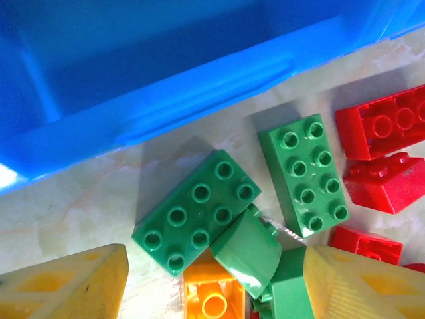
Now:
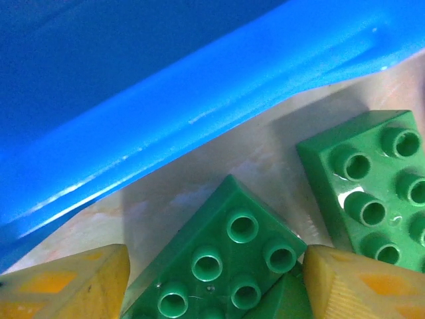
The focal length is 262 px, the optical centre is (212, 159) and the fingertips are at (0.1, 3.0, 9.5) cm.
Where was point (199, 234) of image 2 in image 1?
[196, 176]
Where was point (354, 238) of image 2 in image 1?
[289, 185]
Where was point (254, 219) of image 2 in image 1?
[231, 166]
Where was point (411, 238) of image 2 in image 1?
[321, 188]
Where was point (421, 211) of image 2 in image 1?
[327, 172]
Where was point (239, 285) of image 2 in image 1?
[219, 207]
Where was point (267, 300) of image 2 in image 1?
[235, 221]
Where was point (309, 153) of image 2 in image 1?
[263, 135]
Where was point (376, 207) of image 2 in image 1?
[301, 165]
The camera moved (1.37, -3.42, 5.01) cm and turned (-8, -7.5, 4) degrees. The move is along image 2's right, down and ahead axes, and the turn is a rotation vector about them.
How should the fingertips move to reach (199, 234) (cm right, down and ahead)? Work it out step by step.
Same point in image 1: (196, 176)
Lens distortion: small
With the camera's turn undone = (196, 176) rotated by (8, 7.5, -4) degrees = (230, 139)
Disparity in y = 139 - 234 = -95 px
Pixels from centre = 139 - 159 = -20 px
Depth = (focal length * move down - pixels from centre * move ahead) / disparity = (262 * (-3.42) - (-20) * 5.01) / (-95) = (-896.04 - (-100.2)) / (-95) = -795.84 / (-95) = 8.4 cm
Right of the camera = (x - centre x) * depth / focal length = (199 - 212) * 8.4 / 262 = -0.4 cm
Down from the camera = (y - centre y) * depth / focal length = (234 - 159) * 8.4 / 262 = 2.4 cm
From the fingertips = (right, down, depth) - fingertips = (-0.4, 2.4, 8.4) - (0.1, 3.0, 9.5) = (-0.5, -0.6, -1.1) cm
Between the fingers? maybe
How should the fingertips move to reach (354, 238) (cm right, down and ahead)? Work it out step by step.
Same point in image 1: (289, 185)
Lens distortion: small
With the camera's turn undone = (289, 185) rotated by (8, 7.5, -4) degrees = (328, 142)
Disparity in y = 142 - 238 = -96 px
Pixels from centre = 142 - 159 = -17 px
Depth = (focal length * move down - pixels from centre * move ahead) / disparity = (262 * (-3.42) - (-17) * 5.01) / (-96) = (-896.04 - (-85.17)) / (-96) = -810.87 / (-96) = 8.4 cm
Right of the camera = (x - centre x) * depth / focal length = (354 - 212) * 8.4 / 262 = 4.6 cm
Down from the camera = (y - centre y) * depth / focal length = (238 - 159) * 8.4 / 262 = 2.5 cm
From the fingertips = (right, down, depth) - fingertips = (4.6, 2.5, 8.4) - (0.1, 3.0, 9.5) = (4.5, -0.5, -1.1) cm
Between the fingers? maybe
